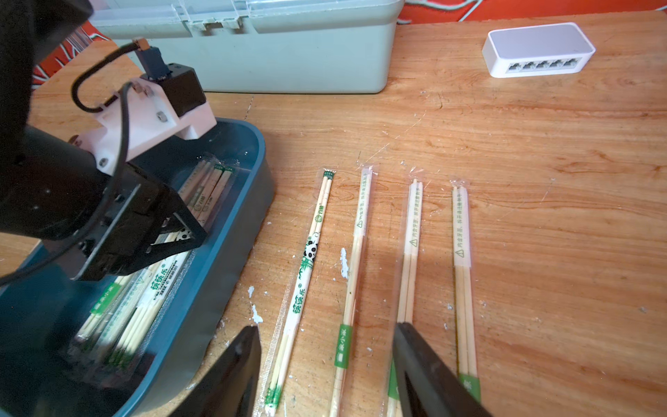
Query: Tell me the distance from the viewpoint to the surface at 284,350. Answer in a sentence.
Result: The camera is 19.0 cm from the surface at 284,350.
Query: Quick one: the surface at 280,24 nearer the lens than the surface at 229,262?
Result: no
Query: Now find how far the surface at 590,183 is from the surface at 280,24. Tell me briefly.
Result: 35.1 cm
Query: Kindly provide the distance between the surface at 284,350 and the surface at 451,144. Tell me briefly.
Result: Approximately 26.3 cm.
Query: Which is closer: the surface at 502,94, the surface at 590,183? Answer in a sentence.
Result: I'd say the surface at 590,183.
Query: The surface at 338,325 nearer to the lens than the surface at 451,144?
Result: yes
